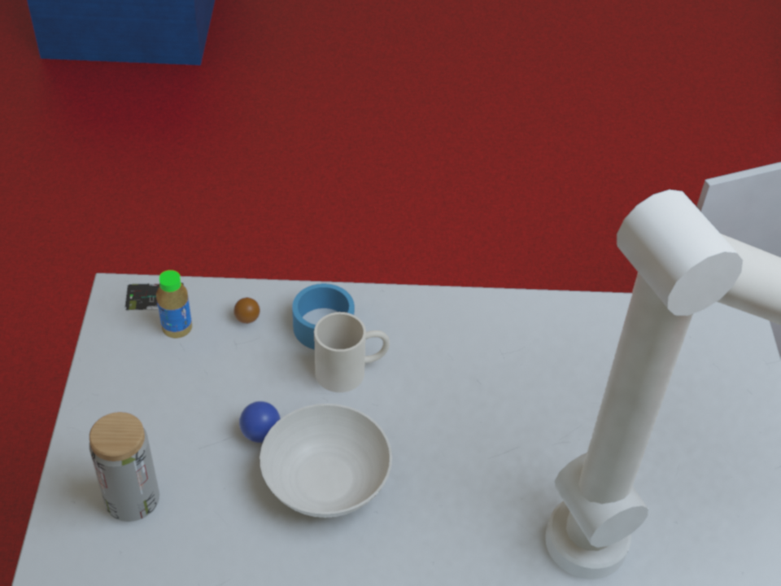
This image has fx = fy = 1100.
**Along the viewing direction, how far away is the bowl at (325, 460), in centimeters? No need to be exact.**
I'd say 150 centimetres.

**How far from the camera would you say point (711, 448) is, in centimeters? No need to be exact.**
154 centimetres from the camera.

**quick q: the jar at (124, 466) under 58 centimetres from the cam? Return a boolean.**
False

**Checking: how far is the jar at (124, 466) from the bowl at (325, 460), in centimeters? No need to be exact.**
About 29 centimetres apart.

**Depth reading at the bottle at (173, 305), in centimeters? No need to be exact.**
That's 159 centimetres.

